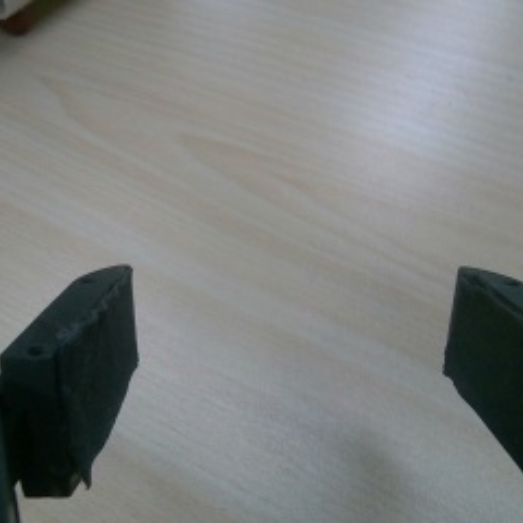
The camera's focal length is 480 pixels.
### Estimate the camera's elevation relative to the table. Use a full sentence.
The camera is 5.4 inches above the table.

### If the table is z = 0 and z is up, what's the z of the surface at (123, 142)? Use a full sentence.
Measured up from the table, the surface at (123, 142) is at 0.0 inches.

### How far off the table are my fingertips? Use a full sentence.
The fingertips are 1.6 inches off the table.

